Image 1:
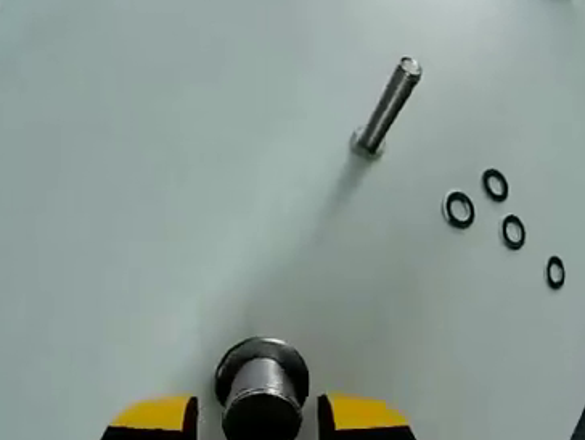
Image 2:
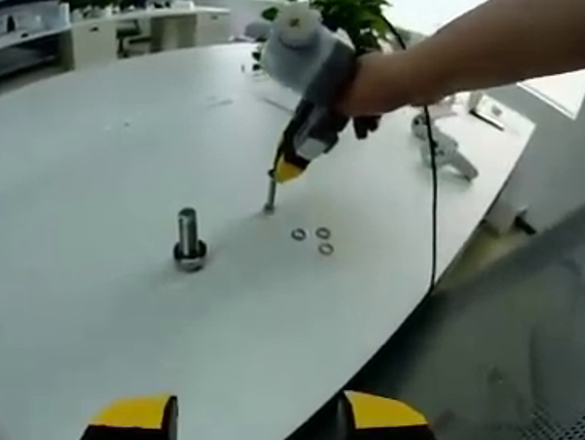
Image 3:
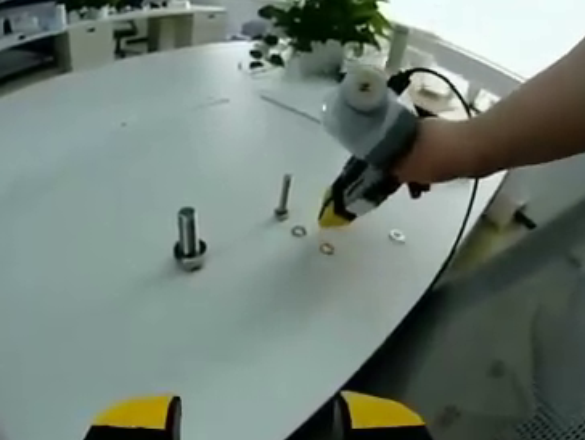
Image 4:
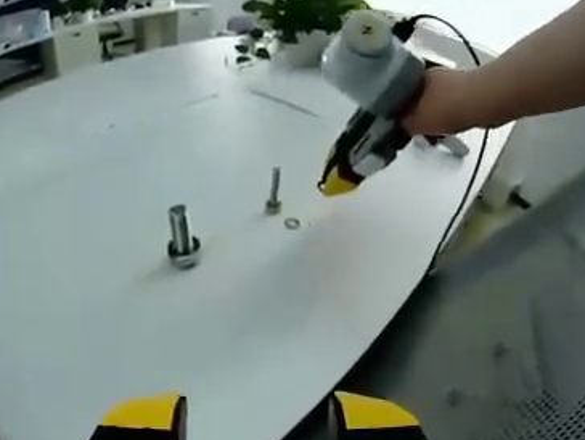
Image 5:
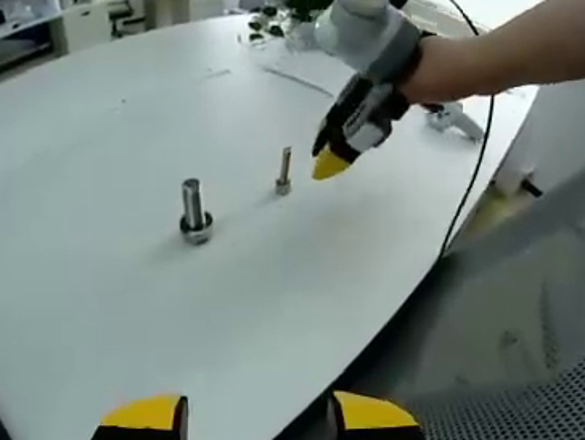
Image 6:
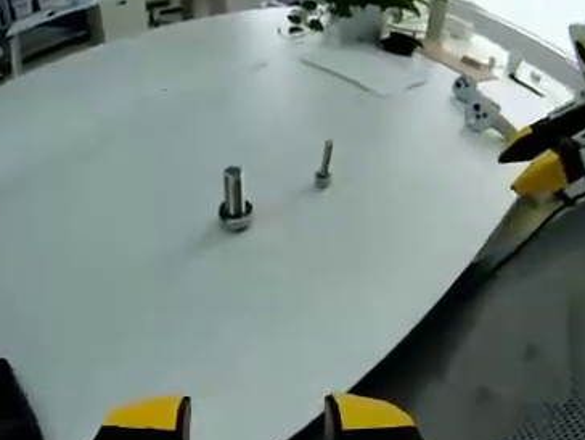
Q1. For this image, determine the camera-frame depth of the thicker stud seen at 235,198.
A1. 13.1 inches.

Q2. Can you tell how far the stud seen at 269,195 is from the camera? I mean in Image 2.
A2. 17.2 inches.

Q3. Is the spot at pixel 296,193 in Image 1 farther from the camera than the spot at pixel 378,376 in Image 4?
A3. No.

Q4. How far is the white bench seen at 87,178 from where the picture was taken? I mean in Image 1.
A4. 5.9 inches.

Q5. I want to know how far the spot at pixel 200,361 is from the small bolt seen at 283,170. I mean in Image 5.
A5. 9.5 inches.

